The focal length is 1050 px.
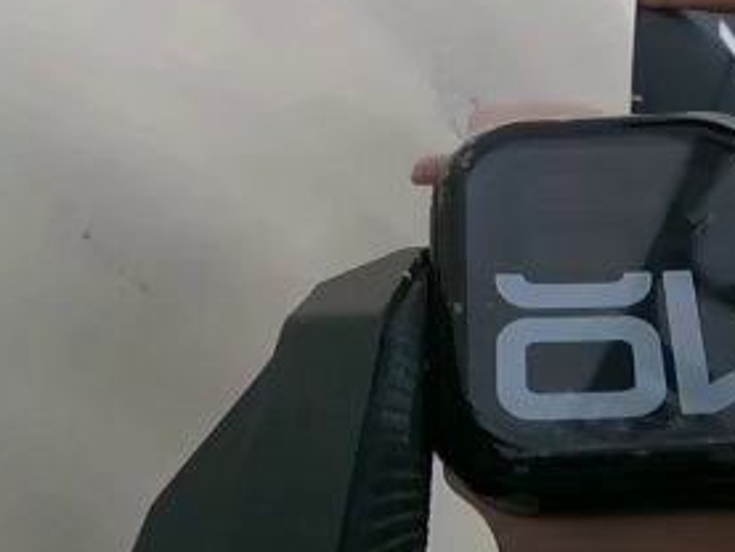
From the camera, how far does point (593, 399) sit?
3.31 inches

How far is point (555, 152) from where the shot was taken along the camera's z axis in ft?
0.323

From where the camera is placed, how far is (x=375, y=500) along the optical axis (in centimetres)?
7.0

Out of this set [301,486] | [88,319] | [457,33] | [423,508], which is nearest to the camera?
[301,486]

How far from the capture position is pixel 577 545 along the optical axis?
0.284 feet

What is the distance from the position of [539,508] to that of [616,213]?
0.028m

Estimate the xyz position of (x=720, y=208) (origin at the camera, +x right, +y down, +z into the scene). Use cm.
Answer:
(3.3, -0.6, 9.4)

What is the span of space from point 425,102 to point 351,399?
158mm

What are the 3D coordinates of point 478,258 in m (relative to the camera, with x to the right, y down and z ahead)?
(0.010, -0.002, 0.092)

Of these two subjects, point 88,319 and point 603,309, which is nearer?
point 603,309

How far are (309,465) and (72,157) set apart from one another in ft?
0.341

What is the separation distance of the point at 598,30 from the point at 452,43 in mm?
72

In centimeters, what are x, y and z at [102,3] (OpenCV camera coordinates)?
(-4.2, -4.4, 17.3)

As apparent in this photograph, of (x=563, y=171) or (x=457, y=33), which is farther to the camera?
(x=457, y=33)

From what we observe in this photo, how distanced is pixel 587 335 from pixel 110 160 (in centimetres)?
9.8

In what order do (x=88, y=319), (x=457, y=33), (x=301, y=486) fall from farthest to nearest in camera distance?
(x=457, y=33) → (x=88, y=319) → (x=301, y=486)

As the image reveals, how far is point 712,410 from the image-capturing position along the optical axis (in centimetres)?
8.3

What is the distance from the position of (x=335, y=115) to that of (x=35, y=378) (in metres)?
0.080

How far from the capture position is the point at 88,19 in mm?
170

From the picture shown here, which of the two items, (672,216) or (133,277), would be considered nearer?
(672,216)

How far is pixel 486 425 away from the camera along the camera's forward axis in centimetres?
8.4

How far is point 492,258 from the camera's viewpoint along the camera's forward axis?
0.092m

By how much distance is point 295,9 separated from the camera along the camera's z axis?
0.205 m
